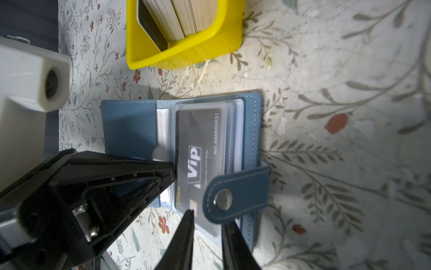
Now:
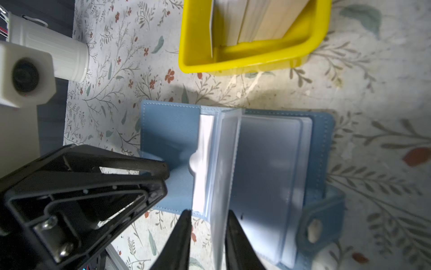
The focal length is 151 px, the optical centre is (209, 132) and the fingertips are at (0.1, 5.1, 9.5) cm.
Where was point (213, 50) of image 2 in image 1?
[161, 45]
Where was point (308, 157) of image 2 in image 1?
[242, 138]
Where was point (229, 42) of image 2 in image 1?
[176, 35]
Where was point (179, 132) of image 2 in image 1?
[139, 128]
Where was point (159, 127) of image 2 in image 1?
[121, 126]
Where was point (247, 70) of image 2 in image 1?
[196, 61]
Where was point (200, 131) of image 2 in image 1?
[158, 125]
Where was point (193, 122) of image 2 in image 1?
[151, 117]
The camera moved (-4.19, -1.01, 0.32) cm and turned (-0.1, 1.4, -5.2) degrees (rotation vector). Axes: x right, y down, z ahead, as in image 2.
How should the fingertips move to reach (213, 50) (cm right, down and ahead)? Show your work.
In image 1: (161, 45)
Lens distortion: small
Corrected for the turn = (161, 45) rotated by (0.1, -1.4, 5.2) degrees = (165, 40)
Shift in x = 165 − 213 = -48 px
Pixels from centre = 165 − 209 = -44 px
Depth = (focal length × move right − pixels from centre × move ahead) / shift = (151 × (-4.19) − (-44) × 0.32) / (-48) = (-632.69 − (-14.08)) / (-48) = -618.61 / (-48) = 12.9 cm
Right of the camera ≈ 0.4 cm
Down from the camera ≈ -6.5 cm
Offset = (right, down, depth) − fingertips = (0.4, -6.5, 12.9) − (0.1, 5.1, 9.5) = (0.3, -11.6, 3.4) cm
If I closed now, would that point be between the fingertips? no
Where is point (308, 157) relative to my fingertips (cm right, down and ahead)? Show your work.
In image 1: (242, 138)
Lens distortion: small
Corrected for the turn = (242, 138) rotated by (0.1, -1.4, 5.2) degrees = (237, 140)
Shift in x = 237 − 308 = -71 px
Pixels from centre = 237 − 209 = 28 px
Depth = (focal length × move right − pixels from centre × move ahead) / shift = (151 × (-4.19) − 28 × 0.32) / (-71) = (-632.69 − 8.96) / (-71) = -641.65 / (-71) = 9.0 cm
Right of the camera = (x − centre x) × depth / focal length = (308 − 209) × 9.0 / 151 = 5.9 cm
Down from the camera = (y − centre y) × depth / focal length = (157 − 132) × 9.0 / 151 = 1.5 cm
Offset = (right, down, depth) − fingertips = (5.9, 1.5, 9.0) − (0.1, 5.1, 9.5) = (5.8, -3.6, -0.5) cm
If I closed now, would that point be between the fingertips? no
